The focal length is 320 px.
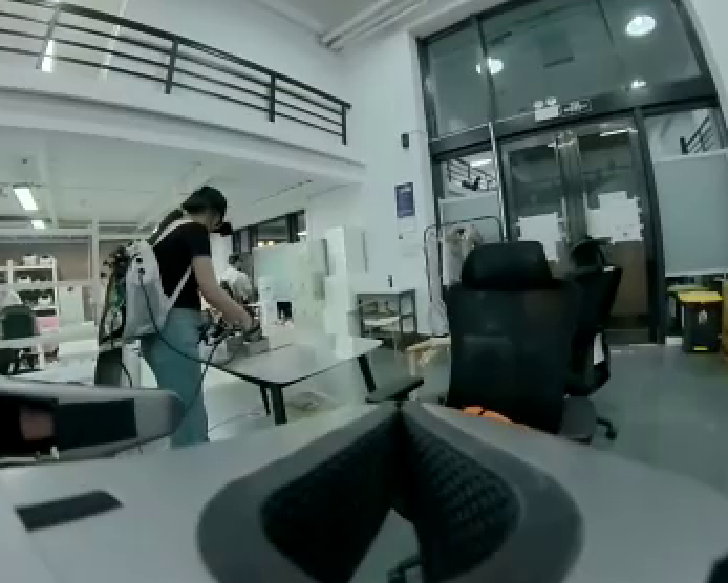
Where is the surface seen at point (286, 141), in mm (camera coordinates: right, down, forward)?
(-950, -1749, 3464)

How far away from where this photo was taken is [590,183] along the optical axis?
109.97 inches

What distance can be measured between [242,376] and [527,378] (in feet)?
3.563

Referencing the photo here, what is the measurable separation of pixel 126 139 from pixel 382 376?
326.8 cm

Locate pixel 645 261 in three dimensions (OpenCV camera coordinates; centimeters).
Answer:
(291.3, -24.3, 255.6)

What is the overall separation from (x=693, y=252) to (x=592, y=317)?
7.707ft

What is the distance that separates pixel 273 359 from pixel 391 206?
10.728 ft

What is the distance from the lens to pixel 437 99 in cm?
390.9

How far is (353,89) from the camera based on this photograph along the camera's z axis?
14.523ft

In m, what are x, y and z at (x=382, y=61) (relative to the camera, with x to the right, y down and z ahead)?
(0.216, -3.418, 3.995)

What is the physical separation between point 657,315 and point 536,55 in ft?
11.149

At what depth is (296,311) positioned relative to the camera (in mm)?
5166

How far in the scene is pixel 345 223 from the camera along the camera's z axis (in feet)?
15.984

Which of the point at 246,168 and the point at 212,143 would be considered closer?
the point at 212,143

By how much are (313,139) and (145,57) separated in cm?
214.4

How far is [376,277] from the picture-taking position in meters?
4.552

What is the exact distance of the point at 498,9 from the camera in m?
3.028

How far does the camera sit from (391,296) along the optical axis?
4028 mm

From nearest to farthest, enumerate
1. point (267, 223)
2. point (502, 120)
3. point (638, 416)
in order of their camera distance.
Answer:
point (638, 416) → point (502, 120) → point (267, 223)

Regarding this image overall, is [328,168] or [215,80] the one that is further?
[328,168]

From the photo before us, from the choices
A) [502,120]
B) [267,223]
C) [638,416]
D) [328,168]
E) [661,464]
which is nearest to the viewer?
[661,464]

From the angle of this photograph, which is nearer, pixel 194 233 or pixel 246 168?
pixel 194 233

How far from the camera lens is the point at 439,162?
4.004 m
